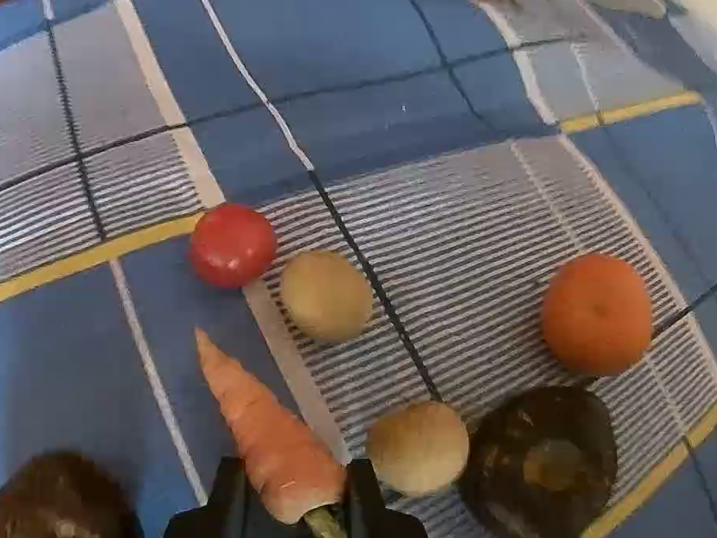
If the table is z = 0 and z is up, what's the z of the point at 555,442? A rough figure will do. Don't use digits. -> twenty-six millimetres
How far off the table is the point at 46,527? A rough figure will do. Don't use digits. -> twenty-two millimetres
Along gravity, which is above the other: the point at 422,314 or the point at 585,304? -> the point at 585,304
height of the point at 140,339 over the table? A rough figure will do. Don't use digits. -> zero millimetres
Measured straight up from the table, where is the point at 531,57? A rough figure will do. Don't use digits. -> eighteen millimetres
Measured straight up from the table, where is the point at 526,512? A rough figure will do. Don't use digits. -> twenty millimetres
